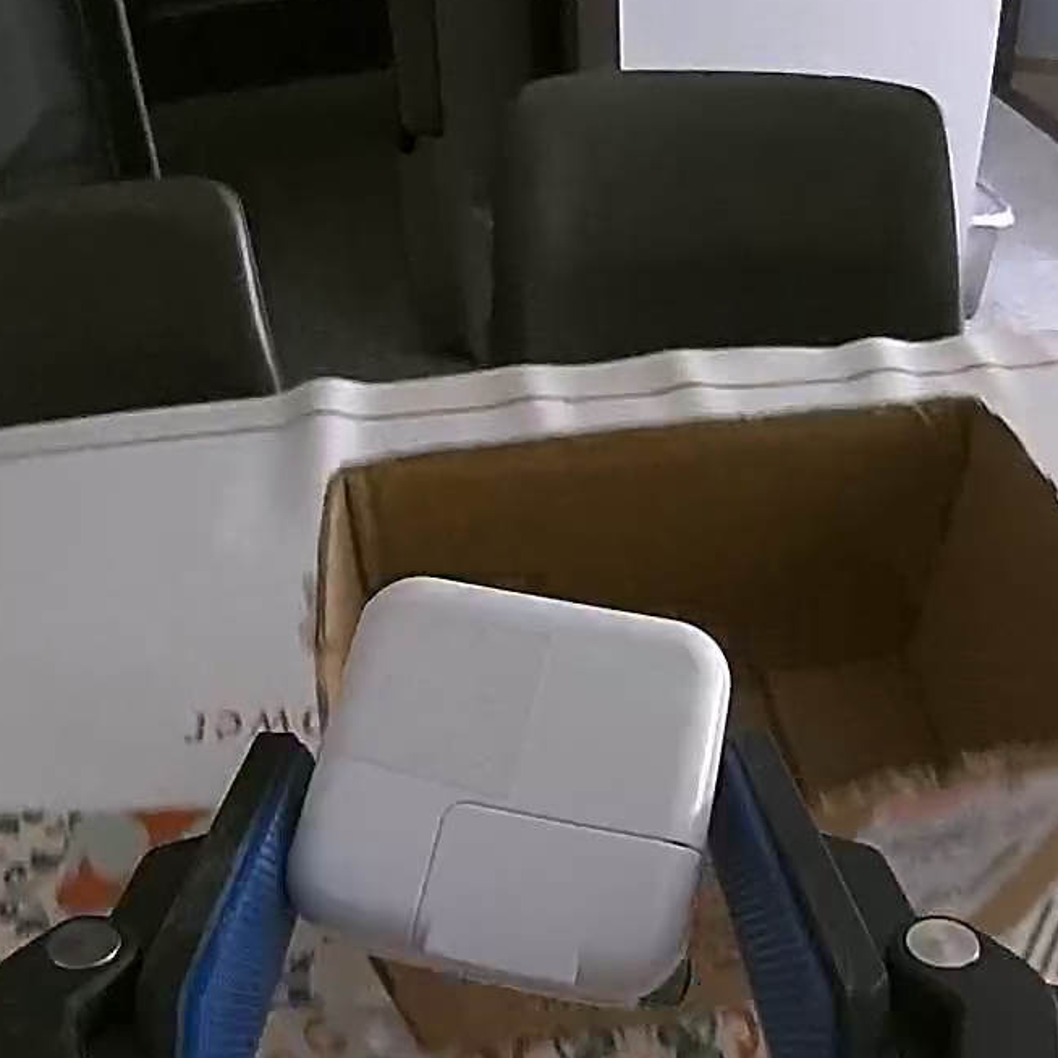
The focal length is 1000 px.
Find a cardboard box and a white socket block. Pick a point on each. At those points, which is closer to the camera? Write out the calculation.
Cardboard box: at (903, 600), depth ~ 37.7 cm
White socket block: at (516, 775), depth ~ 10.3 cm
Comparison: 10.3 < 37.7
Closer: white socket block
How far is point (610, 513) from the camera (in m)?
0.33
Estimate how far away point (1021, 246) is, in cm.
224.1
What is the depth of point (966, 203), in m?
1.48
